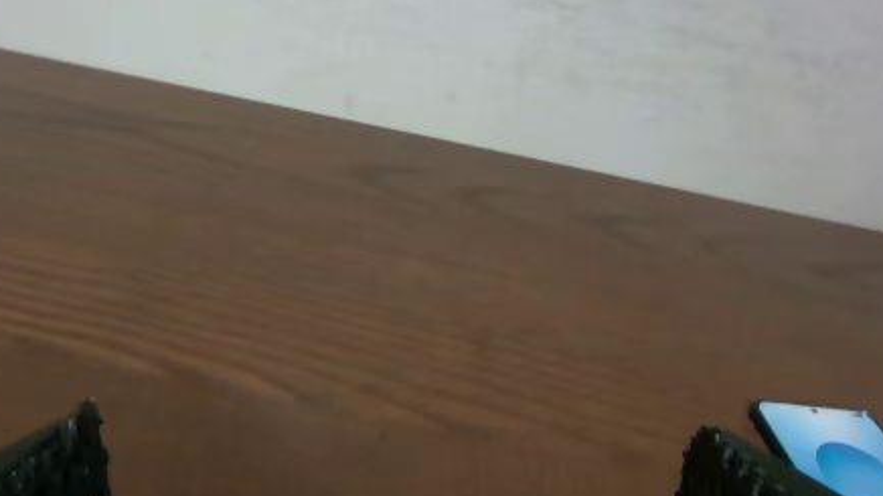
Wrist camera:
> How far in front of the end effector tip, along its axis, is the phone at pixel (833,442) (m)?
about 0.198 m
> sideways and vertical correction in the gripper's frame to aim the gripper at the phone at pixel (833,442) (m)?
0.239 m to the right, 0.190 m down
